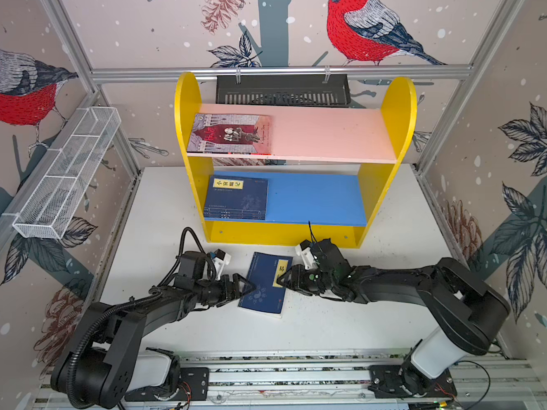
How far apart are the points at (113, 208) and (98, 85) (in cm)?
45.1
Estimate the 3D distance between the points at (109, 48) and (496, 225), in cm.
125.0
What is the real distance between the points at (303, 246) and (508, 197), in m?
0.56
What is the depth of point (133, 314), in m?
0.48
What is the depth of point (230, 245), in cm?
99.6
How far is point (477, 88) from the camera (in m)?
0.96
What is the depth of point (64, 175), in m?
0.78
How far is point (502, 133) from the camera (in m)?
0.82
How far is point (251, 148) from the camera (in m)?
0.70
